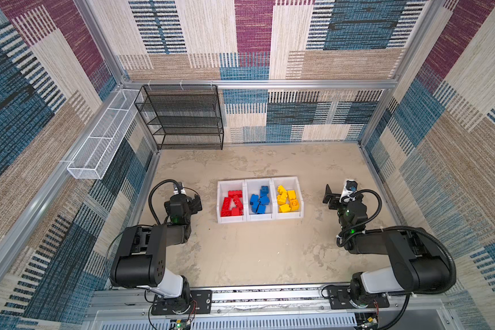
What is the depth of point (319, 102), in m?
1.073
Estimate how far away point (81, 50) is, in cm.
73.3
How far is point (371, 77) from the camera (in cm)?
97.0
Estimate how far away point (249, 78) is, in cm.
96.2
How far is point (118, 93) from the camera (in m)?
0.890
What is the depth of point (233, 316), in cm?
73.0
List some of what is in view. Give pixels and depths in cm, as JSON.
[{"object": "red wide brick", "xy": [231, 193], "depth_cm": 99.5}, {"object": "red long brick tall", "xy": [225, 211], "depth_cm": 94.2}, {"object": "black wire shelf rack", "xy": [178, 117], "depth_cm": 111.8}, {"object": "white wire mesh basket", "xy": [92, 161], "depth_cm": 71.3}]
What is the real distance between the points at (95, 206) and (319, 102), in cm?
105.5
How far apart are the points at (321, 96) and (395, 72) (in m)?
0.315
